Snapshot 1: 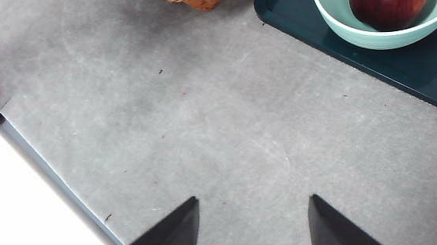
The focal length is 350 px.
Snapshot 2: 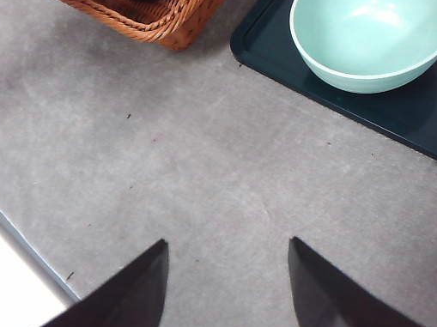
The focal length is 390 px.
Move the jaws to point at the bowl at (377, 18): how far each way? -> right 0.132 meters, up 0.063 meters
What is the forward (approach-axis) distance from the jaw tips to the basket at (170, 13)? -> approximately 0.259 meters
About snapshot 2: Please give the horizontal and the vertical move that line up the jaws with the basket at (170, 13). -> left 0.050 meters, up 0.068 meters
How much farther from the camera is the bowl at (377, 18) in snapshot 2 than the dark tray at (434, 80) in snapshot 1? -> 0.047 meters
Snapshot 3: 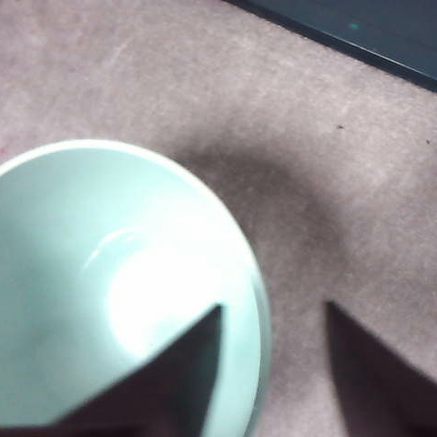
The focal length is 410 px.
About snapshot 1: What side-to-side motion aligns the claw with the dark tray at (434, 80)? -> right 0.151 meters
